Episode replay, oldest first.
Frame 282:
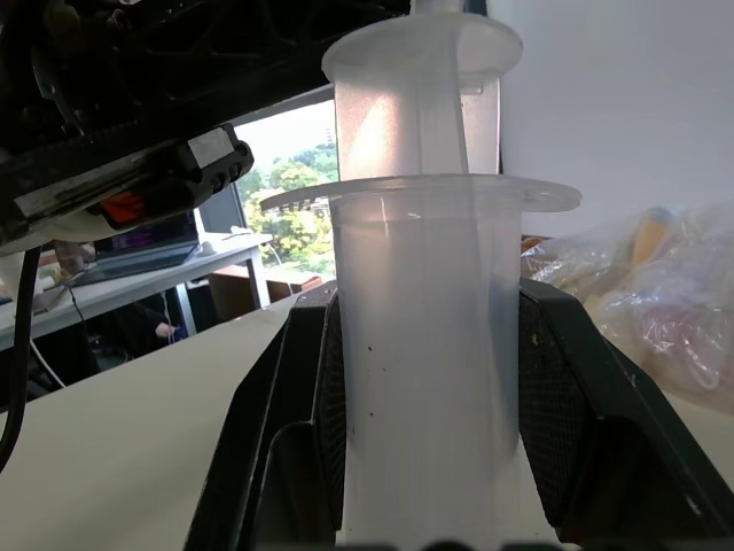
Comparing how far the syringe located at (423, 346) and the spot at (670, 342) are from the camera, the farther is the spot at (670, 342).
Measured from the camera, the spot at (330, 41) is 8 centimeters away.
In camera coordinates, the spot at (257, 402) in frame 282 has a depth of 6 centimeters.
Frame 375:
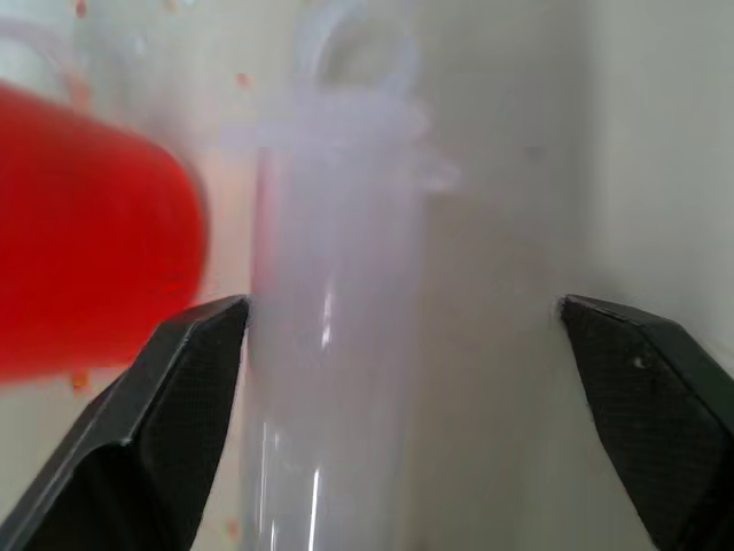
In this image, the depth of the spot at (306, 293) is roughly 9 centimeters.
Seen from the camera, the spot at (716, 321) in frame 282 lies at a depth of 32 centimeters.
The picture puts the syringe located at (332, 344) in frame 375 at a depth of 9 centimeters.
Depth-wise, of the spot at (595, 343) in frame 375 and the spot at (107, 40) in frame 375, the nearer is the spot at (595, 343) in frame 375.
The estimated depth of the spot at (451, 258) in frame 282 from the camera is 7 centimeters.
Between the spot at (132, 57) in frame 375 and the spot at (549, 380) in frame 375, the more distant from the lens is the spot at (132, 57) in frame 375.
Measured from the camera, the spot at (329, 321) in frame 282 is 8 centimeters away.
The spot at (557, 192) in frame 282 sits 8 centimeters from the camera.
